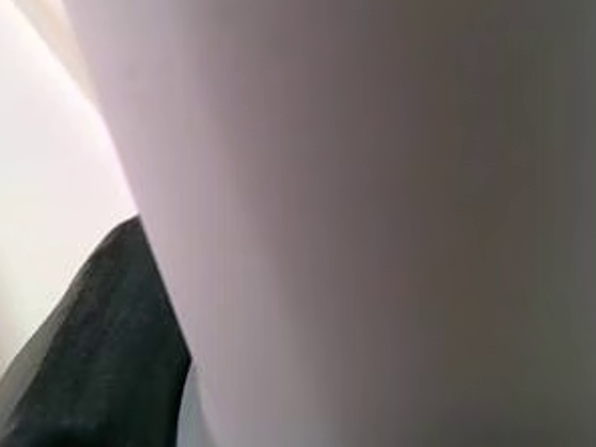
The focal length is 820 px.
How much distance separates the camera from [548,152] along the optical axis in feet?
0.171

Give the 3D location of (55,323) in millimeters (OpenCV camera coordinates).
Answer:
(-20, 8, 70)

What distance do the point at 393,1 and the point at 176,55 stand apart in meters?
0.015

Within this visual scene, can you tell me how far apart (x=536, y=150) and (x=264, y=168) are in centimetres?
1.8

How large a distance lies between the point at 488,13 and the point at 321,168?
0.051ft

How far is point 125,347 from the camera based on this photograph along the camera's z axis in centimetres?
6.6

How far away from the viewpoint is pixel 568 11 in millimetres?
46

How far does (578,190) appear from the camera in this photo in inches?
2.12

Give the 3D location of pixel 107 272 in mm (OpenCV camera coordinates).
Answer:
(-16, 4, 73)

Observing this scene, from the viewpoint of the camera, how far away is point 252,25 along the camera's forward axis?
0.050 metres

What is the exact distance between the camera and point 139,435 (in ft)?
0.210

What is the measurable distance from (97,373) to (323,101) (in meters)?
0.028

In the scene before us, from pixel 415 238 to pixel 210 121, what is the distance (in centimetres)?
1.6

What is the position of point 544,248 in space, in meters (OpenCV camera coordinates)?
(0.017, 0.002, 0.056)

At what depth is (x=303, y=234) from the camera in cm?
5.9

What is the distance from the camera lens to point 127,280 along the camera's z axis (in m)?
0.071

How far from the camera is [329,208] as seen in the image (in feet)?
0.187
